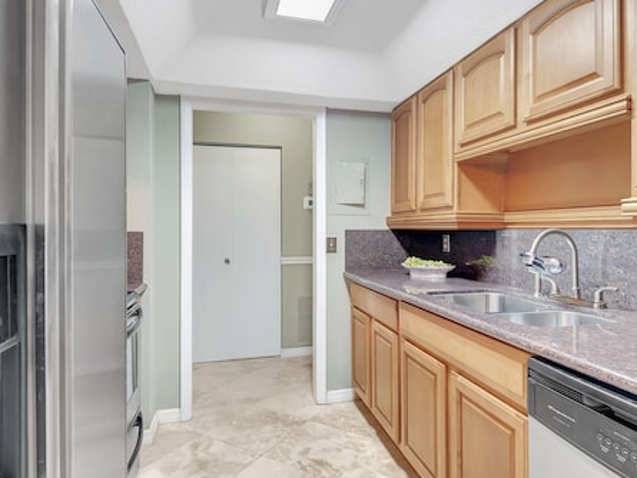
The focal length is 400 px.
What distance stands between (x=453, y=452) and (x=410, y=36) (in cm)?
205

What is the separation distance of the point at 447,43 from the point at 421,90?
1.40 ft

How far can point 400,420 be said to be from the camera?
2080 mm

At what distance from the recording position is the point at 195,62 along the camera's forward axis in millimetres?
2295

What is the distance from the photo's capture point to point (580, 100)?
52.6 inches

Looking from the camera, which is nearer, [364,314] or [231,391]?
[364,314]

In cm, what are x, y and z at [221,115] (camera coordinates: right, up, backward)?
(-86, 111, -363)

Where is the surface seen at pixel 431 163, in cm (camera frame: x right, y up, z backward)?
(67, 45, -236)

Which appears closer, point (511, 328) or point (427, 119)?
point (511, 328)

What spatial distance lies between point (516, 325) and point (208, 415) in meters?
2.14

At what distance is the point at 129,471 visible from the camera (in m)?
1.82

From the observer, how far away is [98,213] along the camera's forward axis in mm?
902

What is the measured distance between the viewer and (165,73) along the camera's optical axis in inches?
90.0

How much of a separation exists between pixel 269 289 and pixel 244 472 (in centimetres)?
187

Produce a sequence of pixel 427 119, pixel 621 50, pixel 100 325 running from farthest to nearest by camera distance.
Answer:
1. pixel 427 119
2. pixel 621 50
3. pixel 100 325

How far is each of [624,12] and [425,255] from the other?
1987 mm

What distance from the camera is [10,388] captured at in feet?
2.04

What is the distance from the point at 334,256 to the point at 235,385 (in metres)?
1.29

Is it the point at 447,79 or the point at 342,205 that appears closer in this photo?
the point at 447,79

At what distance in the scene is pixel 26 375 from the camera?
0.63 m

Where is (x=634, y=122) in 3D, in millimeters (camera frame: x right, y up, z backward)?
(945, 348, -1158)

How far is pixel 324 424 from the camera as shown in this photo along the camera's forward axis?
2.56m

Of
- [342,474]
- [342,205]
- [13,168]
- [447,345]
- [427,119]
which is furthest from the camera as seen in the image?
[342,205]
